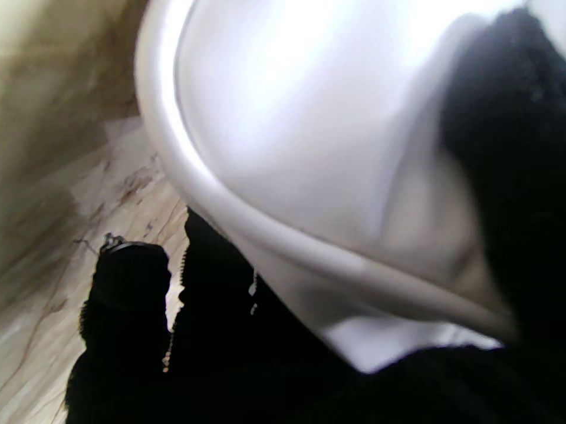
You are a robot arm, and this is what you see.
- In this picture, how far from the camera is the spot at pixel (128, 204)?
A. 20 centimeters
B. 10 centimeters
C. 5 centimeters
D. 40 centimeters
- B
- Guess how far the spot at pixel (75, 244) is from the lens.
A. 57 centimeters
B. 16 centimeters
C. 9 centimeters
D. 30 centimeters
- C
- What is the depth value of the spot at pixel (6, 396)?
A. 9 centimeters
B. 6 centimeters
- A
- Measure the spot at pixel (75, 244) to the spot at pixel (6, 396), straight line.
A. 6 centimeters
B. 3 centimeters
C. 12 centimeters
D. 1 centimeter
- A
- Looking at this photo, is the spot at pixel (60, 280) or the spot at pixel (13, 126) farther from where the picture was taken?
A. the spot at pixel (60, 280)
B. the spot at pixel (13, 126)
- A
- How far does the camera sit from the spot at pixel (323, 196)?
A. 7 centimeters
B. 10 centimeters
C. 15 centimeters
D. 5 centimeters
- A
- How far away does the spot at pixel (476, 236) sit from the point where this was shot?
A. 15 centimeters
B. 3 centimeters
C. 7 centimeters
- C
